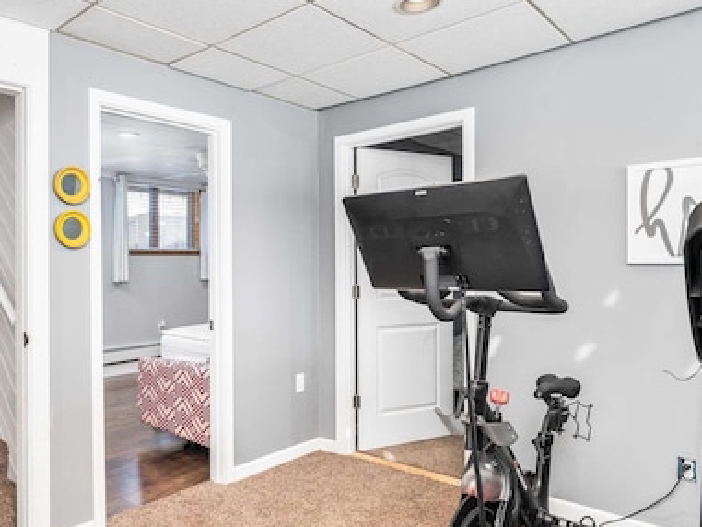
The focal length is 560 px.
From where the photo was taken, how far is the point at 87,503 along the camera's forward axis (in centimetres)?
256

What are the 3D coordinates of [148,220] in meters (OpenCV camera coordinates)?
(-2.64, -0.56, 6.99)

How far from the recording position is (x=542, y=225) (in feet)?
10.2

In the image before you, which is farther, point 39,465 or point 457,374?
point 457,374

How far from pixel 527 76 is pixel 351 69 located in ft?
3.02

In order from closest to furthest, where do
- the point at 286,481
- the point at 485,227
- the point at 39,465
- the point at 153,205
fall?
the point at 485,227 → the point at 39,465 → the point at 286,481 → the point at 153,205

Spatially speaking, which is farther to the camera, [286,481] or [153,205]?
[153,205]

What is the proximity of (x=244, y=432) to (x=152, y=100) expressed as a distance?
2030mm

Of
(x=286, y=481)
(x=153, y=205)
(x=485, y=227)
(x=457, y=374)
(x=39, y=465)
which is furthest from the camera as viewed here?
(x=153, y=205)

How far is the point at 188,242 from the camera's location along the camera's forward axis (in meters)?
7.49

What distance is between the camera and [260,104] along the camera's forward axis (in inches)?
141

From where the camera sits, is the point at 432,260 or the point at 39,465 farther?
the point at 39,465

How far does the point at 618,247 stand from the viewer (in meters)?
2.90

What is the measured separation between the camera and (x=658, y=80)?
2.81 m

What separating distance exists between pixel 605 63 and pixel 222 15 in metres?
1.83

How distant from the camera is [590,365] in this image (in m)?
2.98

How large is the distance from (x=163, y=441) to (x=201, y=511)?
1.34m

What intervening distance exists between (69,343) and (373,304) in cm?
204

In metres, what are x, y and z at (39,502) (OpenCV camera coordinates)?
(-1.40, 1.08, 2.34)

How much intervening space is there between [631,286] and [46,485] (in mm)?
2844

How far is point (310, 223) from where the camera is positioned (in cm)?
393

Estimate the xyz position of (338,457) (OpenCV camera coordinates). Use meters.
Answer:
(-0.10, 1.30, 3.79)

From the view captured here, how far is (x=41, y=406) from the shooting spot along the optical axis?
237 cm
